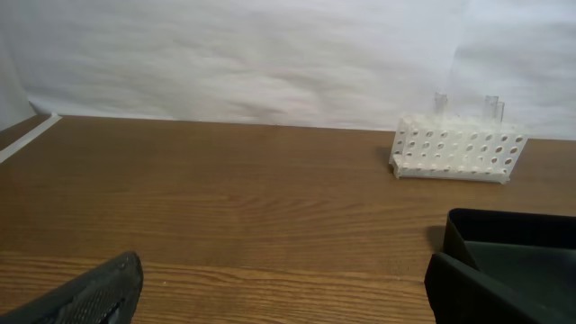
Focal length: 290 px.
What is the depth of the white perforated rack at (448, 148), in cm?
41.9
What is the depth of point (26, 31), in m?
0.57
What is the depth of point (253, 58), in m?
0.57
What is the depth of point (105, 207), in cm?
38.3
